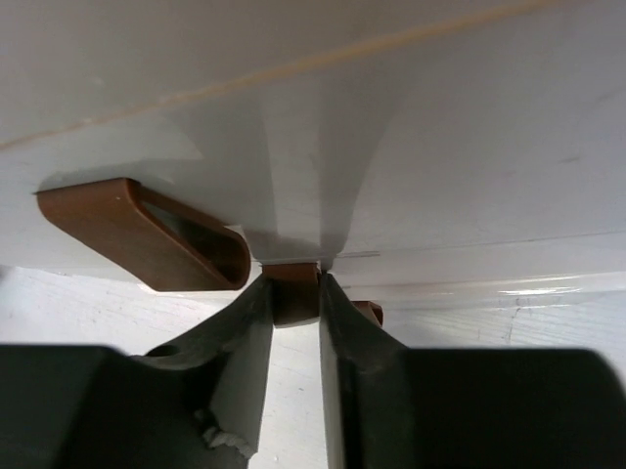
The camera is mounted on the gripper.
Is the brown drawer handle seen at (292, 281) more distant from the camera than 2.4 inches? Yes
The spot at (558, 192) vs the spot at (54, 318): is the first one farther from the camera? No
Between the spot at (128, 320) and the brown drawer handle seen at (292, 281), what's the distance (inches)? Approximately 9.2 inches
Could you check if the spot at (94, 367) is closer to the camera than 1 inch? No
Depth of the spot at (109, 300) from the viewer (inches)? Approximately 13.2 inches
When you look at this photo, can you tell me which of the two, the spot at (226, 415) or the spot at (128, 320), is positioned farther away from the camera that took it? The spot at (128, 320)
